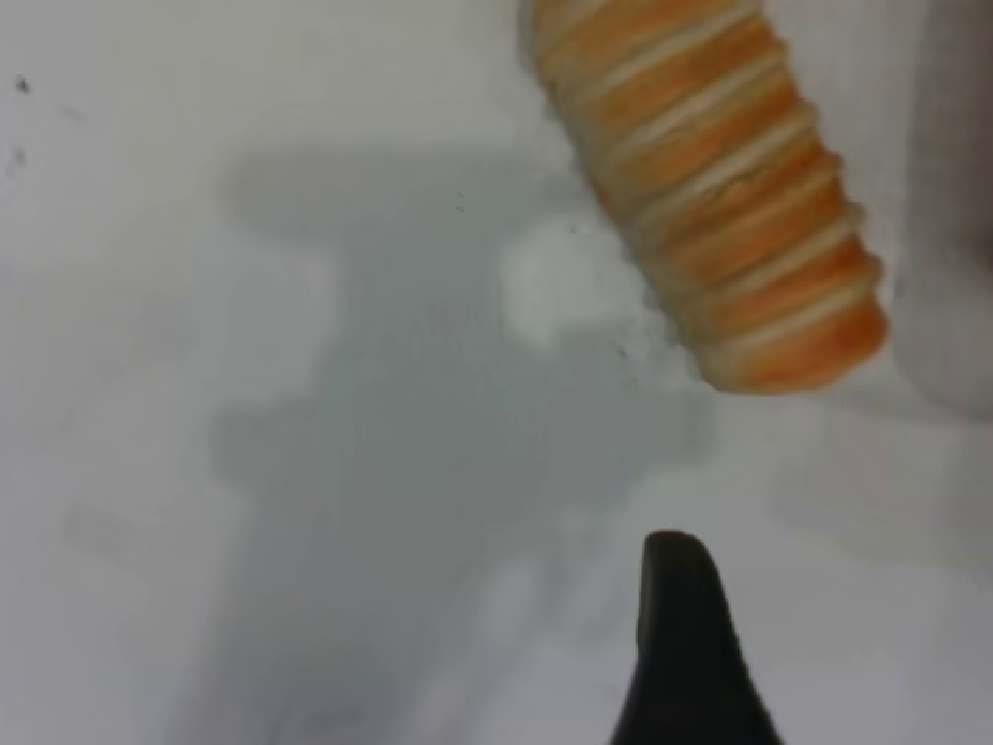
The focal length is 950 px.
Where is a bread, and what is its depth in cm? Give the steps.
Position in the image: (688, 117)
Edge pixels: (617, 223), (815, 126)
Apparent size = √((815 − 617)² + (223 − 126)²) = 220 px
True size ≈ 6.0 cm
Depth = focal length × true size / apparent size = 950 × 6.0 / 220 = 25.9 cm
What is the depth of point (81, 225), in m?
0.282
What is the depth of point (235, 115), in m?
0.282
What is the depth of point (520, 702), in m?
0.314
